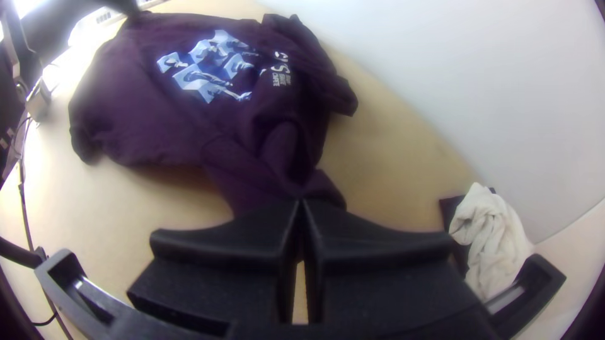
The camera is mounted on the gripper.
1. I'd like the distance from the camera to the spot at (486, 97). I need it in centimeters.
Roughly 35.6 cm
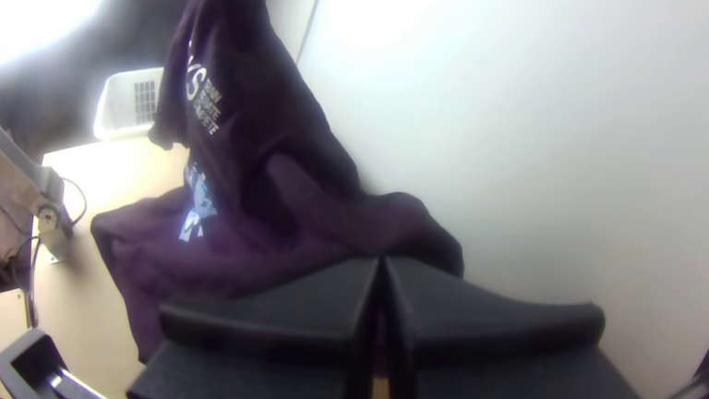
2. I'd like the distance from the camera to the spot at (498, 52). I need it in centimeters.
Roughly 48.9 cm
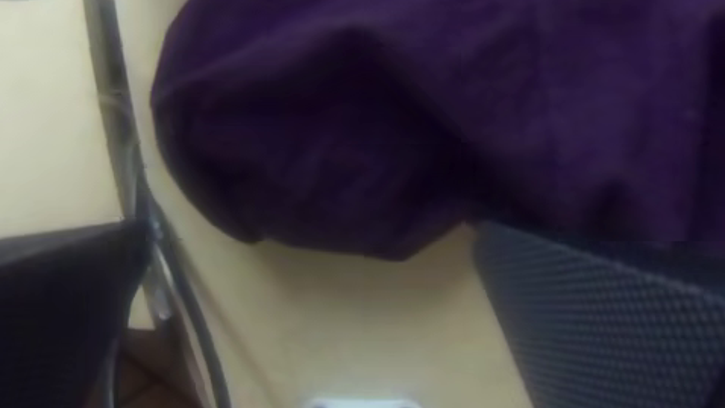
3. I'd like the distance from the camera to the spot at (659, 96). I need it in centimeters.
Roughly 13.6 cm
